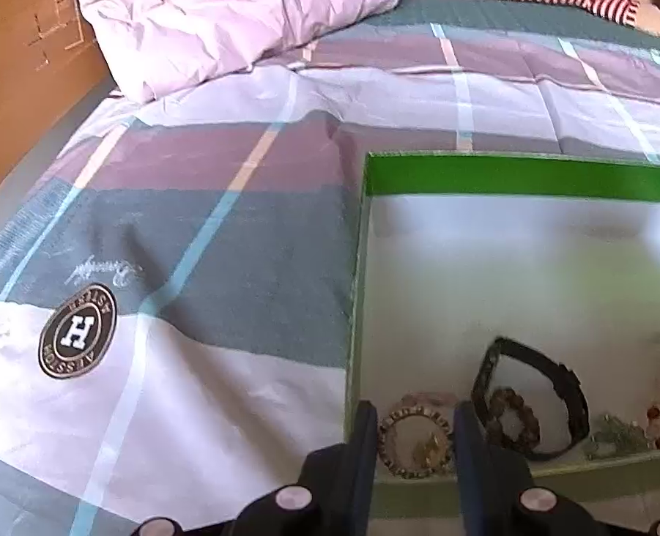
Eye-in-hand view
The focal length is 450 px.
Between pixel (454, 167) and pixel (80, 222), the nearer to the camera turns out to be pixel (454, 167).
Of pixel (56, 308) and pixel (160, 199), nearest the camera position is pixel (56, 308).
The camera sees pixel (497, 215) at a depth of 31 cm.
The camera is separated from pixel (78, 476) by 23 cm.
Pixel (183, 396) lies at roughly 26 cm from the camera.
